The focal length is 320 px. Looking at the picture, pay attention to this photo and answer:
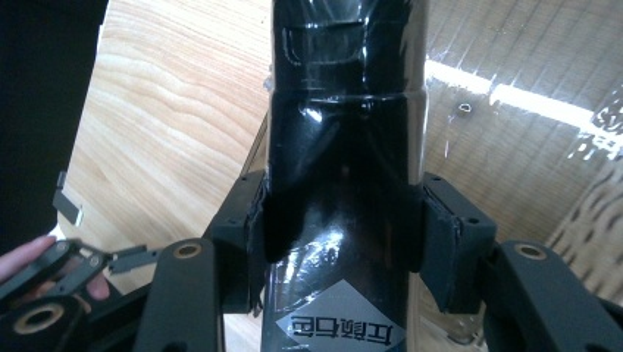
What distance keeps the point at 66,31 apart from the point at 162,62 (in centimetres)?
72.7

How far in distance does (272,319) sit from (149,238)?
0.902 ft

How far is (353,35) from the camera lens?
0.07 m

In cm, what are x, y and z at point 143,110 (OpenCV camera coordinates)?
(-15.9, -6.2, 30.2)

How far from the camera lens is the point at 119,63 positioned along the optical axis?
0.31 metres

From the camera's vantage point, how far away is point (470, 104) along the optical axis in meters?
0.19

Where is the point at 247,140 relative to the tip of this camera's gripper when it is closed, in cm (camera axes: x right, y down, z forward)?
(-5.9, -3.5, 14.3)

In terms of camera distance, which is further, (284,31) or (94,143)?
(94,143)

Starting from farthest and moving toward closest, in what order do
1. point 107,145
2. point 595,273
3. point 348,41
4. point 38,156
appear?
point 38,156 → point 107,145 → point 595,273 → point 348,41

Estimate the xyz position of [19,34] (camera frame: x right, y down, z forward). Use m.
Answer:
(-0.776, -0.377, 0.849)

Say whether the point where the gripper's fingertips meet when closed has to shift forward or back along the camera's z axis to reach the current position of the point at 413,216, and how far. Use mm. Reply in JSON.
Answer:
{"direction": "back", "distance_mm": 31}

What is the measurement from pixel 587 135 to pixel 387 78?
0.522ft

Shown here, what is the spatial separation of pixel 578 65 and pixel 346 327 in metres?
0.18

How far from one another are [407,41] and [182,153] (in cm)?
25.3

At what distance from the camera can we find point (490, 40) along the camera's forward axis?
0.18m

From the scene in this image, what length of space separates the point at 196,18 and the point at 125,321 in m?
0.27

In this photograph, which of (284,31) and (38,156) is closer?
(284,31)

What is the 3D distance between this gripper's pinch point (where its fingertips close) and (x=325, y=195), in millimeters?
35

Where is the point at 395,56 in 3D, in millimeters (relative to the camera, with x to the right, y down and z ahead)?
(19, -27, 72)

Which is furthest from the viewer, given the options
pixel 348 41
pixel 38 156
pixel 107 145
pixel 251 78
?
pixel 38 156

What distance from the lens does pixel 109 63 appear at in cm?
31.7

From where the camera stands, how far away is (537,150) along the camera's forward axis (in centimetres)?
17.6

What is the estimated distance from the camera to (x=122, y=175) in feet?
1.06

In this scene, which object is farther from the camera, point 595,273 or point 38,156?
point 38,156

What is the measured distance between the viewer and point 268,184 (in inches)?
3.35

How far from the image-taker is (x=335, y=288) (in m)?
0.08

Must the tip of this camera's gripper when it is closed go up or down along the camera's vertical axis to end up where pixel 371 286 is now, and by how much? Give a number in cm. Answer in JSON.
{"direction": "down", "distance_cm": 2.1}
